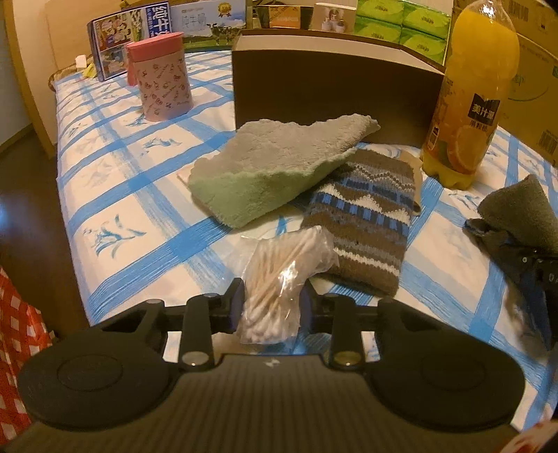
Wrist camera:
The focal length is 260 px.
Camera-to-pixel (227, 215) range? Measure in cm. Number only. 20.9
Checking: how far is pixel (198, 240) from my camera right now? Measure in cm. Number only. 21.3
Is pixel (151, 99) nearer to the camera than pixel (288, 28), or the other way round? pixel (151, 99)
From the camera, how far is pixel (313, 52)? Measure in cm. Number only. 23.3
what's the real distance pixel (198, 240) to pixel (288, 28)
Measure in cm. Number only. 80.7
